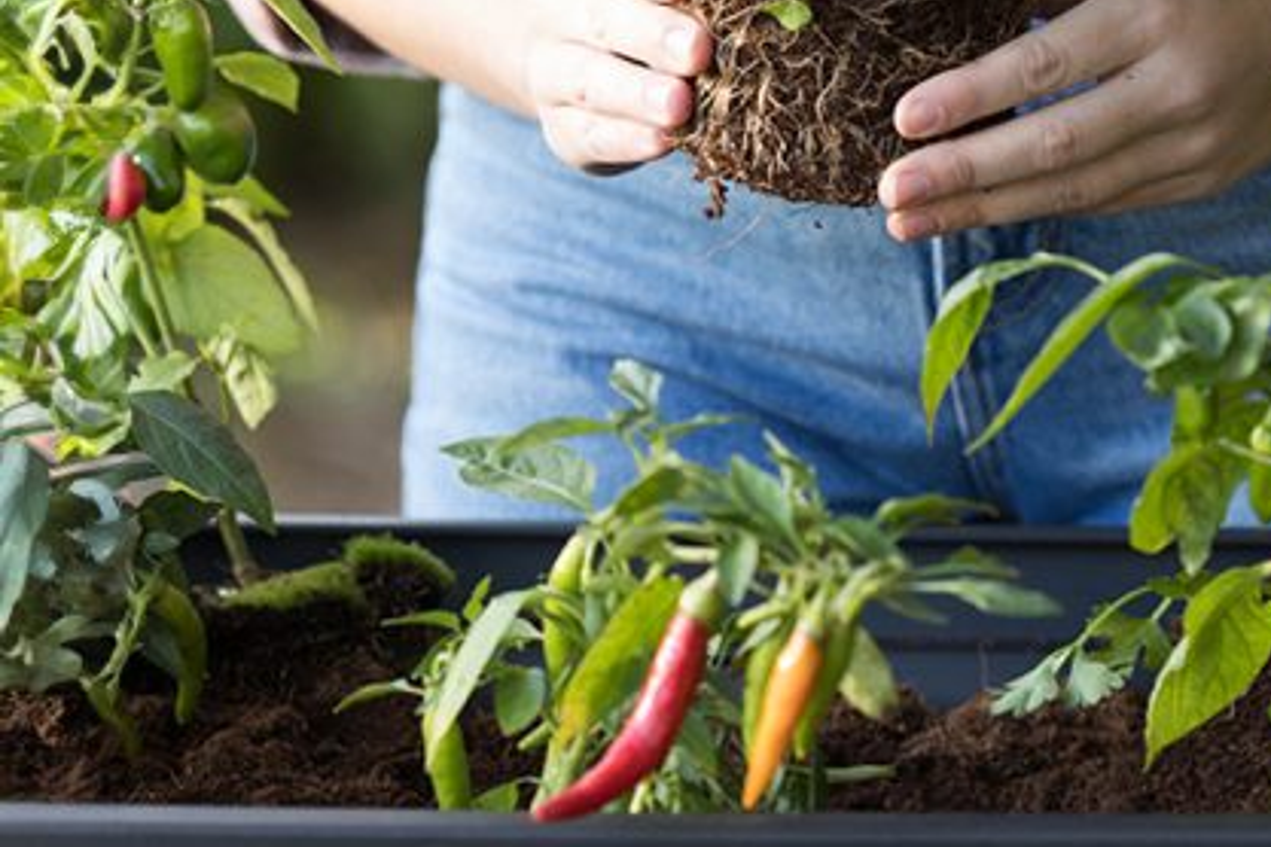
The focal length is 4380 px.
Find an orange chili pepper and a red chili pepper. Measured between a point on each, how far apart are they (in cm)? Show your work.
Orange chili pepper: pixel (781, 708), depth ~ 136.5 cm
Red chili pepper: pixel (647, 708), depth ~ 139.6 cm
Offset in the image plane ~ 4.4 cm
Depth offset = 139.6 - 136.5 = 3.1 cm
Straight-line distance = sqrt(offset in the image plane**2 + depth offset**2) = sqrt(4.4**2 + 3.1**2) = 5.4 cm
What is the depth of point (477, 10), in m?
2.010
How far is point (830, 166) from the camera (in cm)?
168.7
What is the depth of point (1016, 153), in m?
1.702
